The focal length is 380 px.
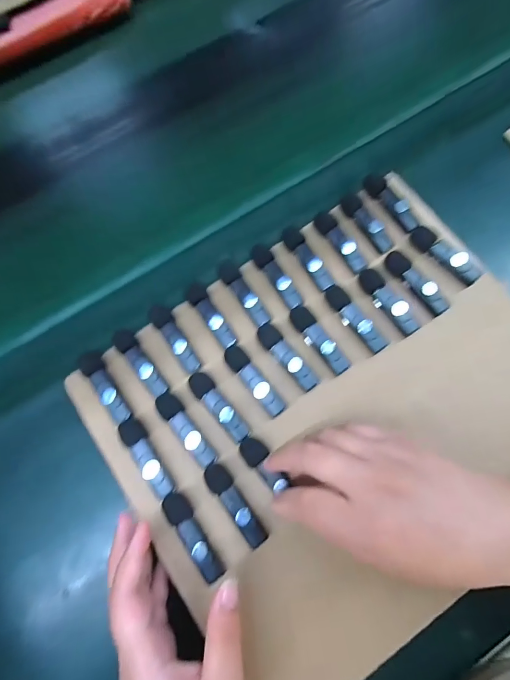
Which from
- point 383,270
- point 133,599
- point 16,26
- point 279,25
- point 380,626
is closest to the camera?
point 133,599

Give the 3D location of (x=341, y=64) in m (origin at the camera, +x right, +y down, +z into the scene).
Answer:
(0.121, -0.388, 0.531)

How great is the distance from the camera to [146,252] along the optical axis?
847 millimetres

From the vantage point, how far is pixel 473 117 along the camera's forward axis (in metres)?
0.405

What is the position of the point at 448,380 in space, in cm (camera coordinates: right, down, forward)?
(15.3, 3.2, 29.9)

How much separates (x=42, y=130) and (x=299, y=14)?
441mm

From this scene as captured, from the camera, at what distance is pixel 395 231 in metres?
0.331

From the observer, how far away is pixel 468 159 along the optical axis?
385mm

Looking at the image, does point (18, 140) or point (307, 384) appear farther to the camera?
point (18, 140)

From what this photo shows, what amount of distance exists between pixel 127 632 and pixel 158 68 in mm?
724

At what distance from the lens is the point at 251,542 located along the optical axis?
0.265 m

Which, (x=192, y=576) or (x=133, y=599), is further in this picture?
(x=192, y=576)

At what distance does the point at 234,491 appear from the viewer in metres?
0.276

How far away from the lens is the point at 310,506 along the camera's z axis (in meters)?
0.219

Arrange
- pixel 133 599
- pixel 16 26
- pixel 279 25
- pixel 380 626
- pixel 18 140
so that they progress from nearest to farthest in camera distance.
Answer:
1. pixel 133 599
2. pixel 380 626
3. pixel 16 26
4. pixel 279 25
5. pixel 18 140

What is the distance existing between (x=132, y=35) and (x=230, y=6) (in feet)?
0.519

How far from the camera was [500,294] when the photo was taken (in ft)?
1.038

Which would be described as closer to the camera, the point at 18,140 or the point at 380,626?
the point at 380,626

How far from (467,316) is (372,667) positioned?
263 millimetres

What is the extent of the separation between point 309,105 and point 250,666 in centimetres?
65.6

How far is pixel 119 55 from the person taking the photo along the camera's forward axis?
58.9 cm

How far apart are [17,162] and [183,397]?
0.599 m

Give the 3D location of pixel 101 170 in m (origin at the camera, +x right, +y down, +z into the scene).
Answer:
(-0.296, -0.327, 0.726)
